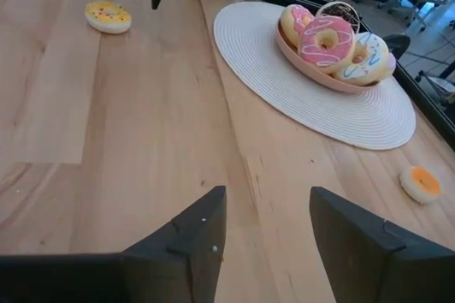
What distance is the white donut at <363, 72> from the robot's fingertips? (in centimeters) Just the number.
35.8

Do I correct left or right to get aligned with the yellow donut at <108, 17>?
left

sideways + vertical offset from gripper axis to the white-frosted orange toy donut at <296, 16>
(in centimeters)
6.6 to the right and 10.0 up

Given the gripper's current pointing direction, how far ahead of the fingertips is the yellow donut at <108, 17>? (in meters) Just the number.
0.253

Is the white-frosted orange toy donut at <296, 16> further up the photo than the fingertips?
yes

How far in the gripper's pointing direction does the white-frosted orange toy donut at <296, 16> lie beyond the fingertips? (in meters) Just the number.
0.380

